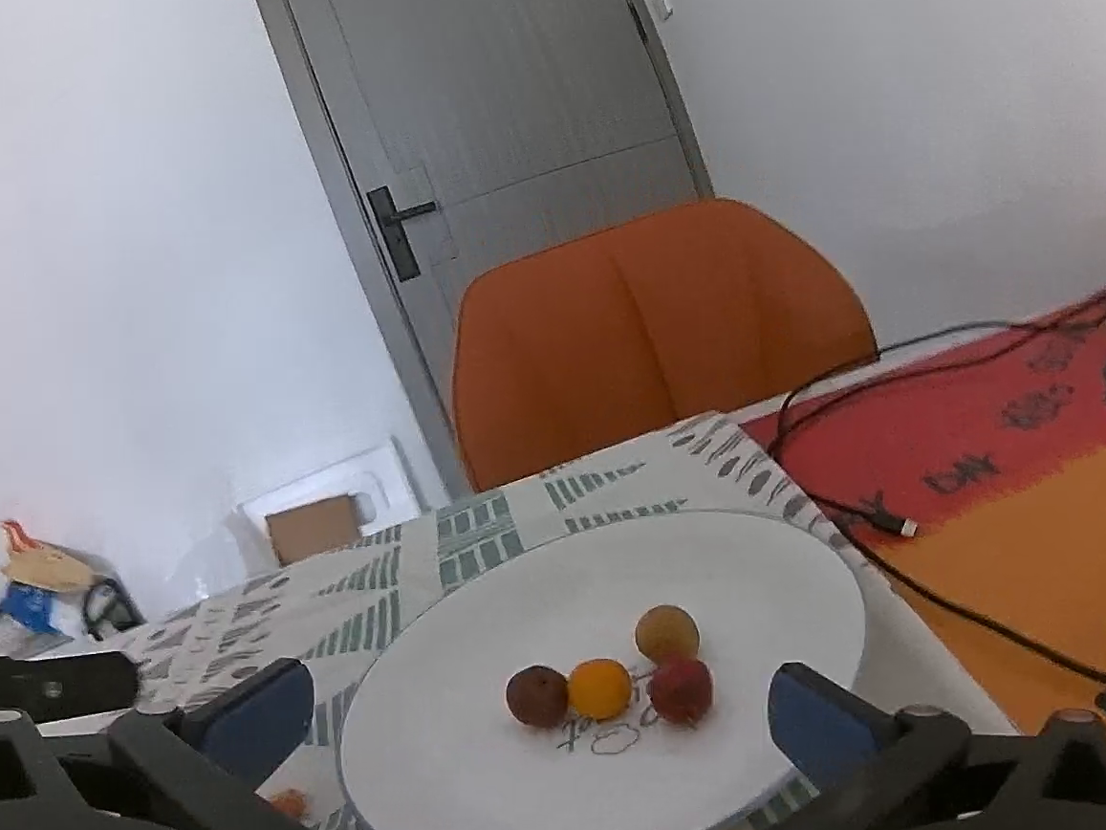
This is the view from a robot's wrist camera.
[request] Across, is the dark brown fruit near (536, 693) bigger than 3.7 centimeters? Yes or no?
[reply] No.
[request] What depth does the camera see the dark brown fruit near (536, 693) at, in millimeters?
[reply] Depth: 280 millimeters.
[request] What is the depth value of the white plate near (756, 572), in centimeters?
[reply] I'd say 29.4 centimeters.
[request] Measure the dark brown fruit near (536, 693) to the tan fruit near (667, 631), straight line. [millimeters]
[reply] Looks like 59 millimeters.
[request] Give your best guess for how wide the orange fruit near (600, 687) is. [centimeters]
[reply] Probably around 2.5 centimeters.
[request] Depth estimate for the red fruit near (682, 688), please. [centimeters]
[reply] Depth: 25.0 centimeters.
